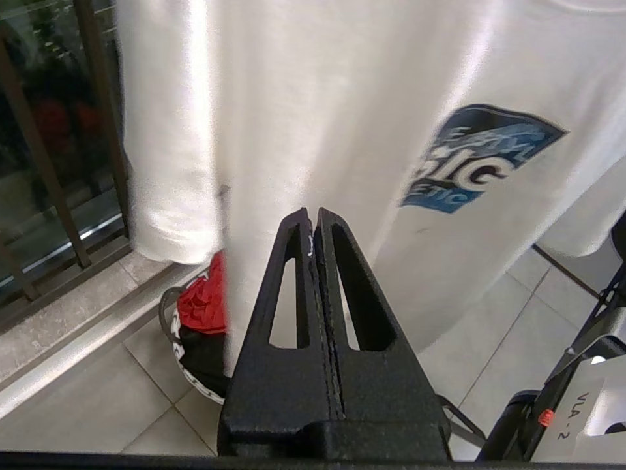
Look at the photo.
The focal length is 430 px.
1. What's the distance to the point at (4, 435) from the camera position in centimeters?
99.4 centimetres.
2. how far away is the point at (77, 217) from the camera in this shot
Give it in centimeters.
86.8 centimetres.
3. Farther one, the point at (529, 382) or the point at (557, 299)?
The point at (557, 299).
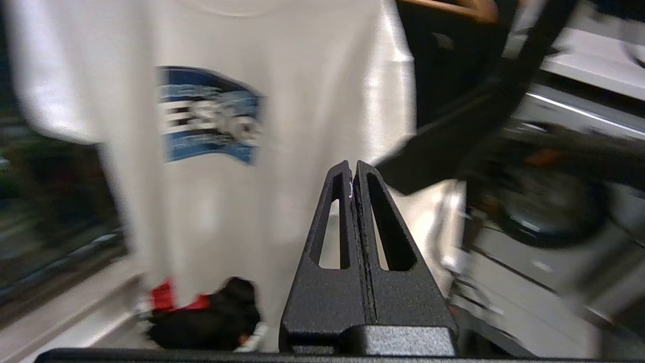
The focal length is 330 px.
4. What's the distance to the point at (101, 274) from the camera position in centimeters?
106.4 centimetres.
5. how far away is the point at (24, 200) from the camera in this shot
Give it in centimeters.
81.0 centimetres.
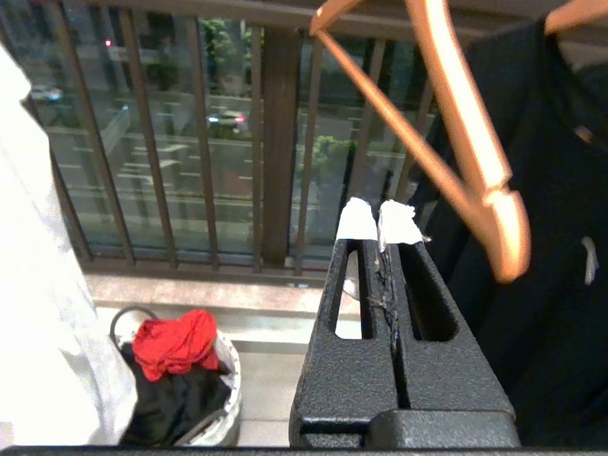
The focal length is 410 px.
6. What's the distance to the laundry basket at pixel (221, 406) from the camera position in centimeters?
104.5 centimetres.
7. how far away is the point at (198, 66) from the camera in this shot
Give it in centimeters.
91.0 centimetres.
